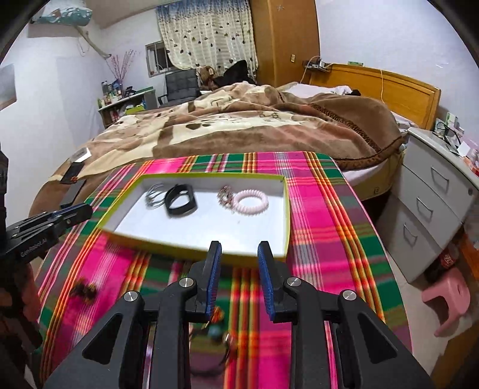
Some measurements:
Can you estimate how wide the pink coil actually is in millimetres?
56 mm

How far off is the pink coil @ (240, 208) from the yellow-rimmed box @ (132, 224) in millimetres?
185 mm

